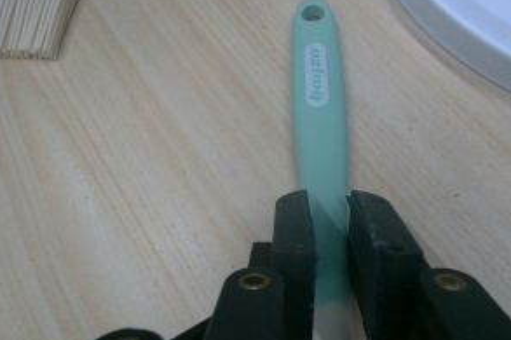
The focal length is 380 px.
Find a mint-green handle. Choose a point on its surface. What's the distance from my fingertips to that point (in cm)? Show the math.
Where the fingertips would meet: at (325, 220), depth ≈ 11.2 cm
Mint-green handle: at (318, 86), depth ≈ 12.3 cm
Forward = object depth - fingertip depth = 12.3 - 11.2 = 1.1 cm
Right of the fingertips ≈ -0.2 cm
Down from the fingertips ≈ -4.3 cm
Distance = √(forward² + right² + down²) = √(1.1² + (-0.2)² + (-4.3)²) = 4.4 cm
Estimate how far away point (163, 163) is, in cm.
12.7
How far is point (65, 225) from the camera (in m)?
0.123
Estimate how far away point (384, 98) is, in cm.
12.7
